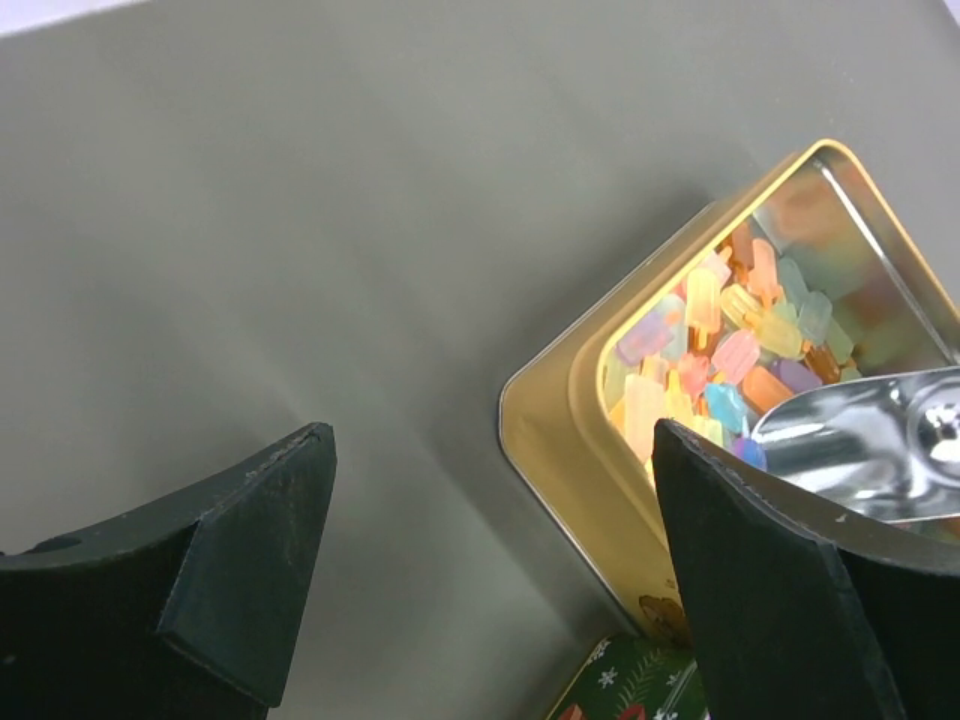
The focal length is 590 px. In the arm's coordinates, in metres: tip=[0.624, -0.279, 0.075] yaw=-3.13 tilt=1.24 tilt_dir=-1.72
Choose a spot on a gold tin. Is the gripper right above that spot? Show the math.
Gold tin: pixel (818, 206)
Spot straight below the gripper: (435, 462)
Error right in the image ~ 0.160 m
Error up in the image ~ 0.117 m
Image right, in the arm's axes = (cos(yaw), sin(yaw)) = (cos(-3.13), sin(-3.13)) = (-1.000, -0.012)
Image up, in the arm's axes = (-sin(yaw), cos(yaw)) = (0.012, -1.000)
Move = error right * image right + error up * image up = 0.160 * (-1.000, -0.012) + 0.117 * (0.012, -1.000) = (-0.159, -0.119) m
Goal = tip + move = (0.624, -0.279) + (-0.159, -0.119) = (0.465, -0.398) m
Distance to move = sqrt((-0.159)**2 + (-0.119)**2) = 0.199 m
Lined up (within 0.02 m)? 0.199 >= 0.02, so no
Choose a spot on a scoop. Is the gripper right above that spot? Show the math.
Scoop: pixel (872, 443)
Spot straight below the gripper: (435, 462)
Error right in the image ~ 0.173 m
Error up in the image ~ 0.014 m
Image right, in the arm's axes = (cos(yaw), sin(yaw)) = (cos(-3.13), sin(-3.13)) = (-1.000, -0.012)
Image up, in the arm's axes = (-sin(yaw), cos(yaw)) = (0.012, -1.000)
Move = error right * image right + error up * image up = 0.173 * (-1.000, -0.012) + 0.014 * (0.012, -1.000) = (-0.173, -0.016) m
Goal = tip + move = (0.624, -0.279) + (-0.173, -0.016) = (0.451, -0.295) m
Distance to move = sqrt((-0.173)**2 + (-0.016)**2) = 0.174 m
Lined up (within 0.02 m)? 0.174 >= 0.02, so no
